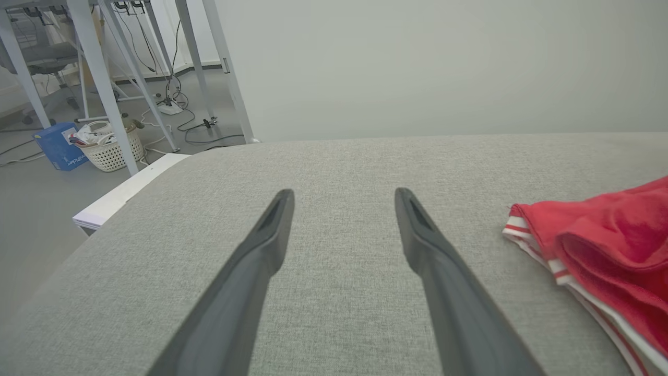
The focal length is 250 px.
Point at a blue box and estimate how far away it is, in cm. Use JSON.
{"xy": [55, 146], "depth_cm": 119.1}
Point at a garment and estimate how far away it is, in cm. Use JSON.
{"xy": [600, 246], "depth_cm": 14.0}
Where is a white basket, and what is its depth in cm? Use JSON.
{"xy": [110, 146], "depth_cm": 112.6}
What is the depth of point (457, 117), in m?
0.592
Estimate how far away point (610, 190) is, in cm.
24.9
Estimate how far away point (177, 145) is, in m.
1.354
